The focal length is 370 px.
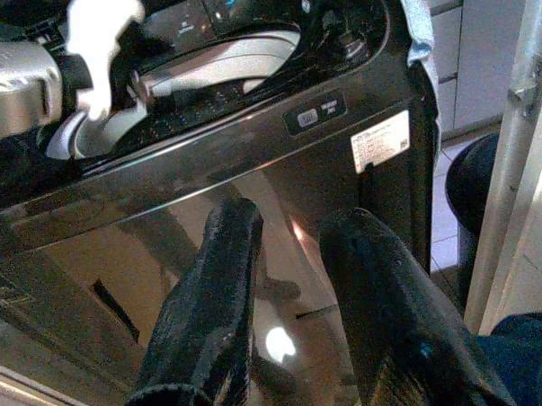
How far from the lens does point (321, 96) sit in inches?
11.72

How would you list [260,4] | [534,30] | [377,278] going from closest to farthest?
[377,278], [534,30], [260,4]

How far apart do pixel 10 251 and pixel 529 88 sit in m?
0.467

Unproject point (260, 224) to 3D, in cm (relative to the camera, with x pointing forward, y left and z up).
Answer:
(9.3, 0.3, -0.5)

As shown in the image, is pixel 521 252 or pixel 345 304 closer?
pixel 345 304

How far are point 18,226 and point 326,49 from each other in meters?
0.323

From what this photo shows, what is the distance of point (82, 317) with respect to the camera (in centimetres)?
42.3

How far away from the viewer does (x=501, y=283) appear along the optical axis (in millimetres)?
418

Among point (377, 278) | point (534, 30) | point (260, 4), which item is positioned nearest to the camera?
point (377, 278)

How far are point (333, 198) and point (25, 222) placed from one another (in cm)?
28.5

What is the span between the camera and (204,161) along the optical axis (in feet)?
1.020

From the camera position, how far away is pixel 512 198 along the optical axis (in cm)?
34.3

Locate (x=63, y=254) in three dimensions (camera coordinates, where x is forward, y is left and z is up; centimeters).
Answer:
(35.3, 20.3, -5.0)

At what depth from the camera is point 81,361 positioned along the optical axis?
0.492m

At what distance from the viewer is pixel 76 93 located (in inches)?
12.39

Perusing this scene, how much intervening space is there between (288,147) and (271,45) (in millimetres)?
381

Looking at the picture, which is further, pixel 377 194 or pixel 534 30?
pixel 377 194

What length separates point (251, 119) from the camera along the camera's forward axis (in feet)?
0.976

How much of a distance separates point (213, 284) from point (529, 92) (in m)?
0.312

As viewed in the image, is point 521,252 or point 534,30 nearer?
point 534,30

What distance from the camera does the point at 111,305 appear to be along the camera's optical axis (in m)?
0.416

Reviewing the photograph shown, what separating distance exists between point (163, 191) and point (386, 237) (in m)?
0.273

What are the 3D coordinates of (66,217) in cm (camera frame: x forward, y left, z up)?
(32.7, 18.6, -1.3)
